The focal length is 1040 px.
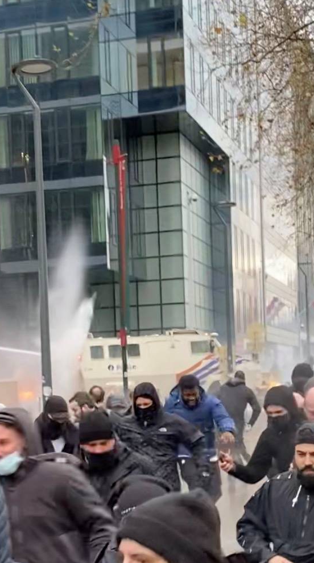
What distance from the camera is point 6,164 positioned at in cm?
5205

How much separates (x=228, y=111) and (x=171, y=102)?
39.7 meters

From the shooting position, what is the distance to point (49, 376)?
2129 centimetres

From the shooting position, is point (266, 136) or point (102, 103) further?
point (102, 103)

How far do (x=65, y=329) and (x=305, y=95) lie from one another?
39.4 metres

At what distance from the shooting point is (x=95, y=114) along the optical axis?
5071 cm

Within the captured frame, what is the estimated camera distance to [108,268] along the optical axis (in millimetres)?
50645

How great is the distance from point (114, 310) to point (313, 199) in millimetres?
37911

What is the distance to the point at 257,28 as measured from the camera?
455 inches

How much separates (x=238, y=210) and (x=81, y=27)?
89.0ft

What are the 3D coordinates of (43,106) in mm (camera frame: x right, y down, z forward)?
(-5508, -8440, 51170)

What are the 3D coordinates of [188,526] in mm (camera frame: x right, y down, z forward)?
(67, 523, 2201)

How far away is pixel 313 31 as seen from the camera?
39.0 feet

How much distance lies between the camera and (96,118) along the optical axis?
50668 millimetres

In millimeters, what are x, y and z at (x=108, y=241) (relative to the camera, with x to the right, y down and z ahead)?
(-2352, -1884, 50548)

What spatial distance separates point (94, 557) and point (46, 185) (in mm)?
47148

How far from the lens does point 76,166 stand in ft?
167

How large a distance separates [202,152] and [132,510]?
195 ft

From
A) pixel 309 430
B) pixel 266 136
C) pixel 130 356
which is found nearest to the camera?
pixel 309 430

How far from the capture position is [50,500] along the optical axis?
485 centimetres

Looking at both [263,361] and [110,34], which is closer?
[110,34]

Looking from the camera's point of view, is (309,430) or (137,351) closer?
(309,430)

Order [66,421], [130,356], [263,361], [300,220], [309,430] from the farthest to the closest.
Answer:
[263,361]
[130,356]
[300,220]
[66,421]
[309,430]
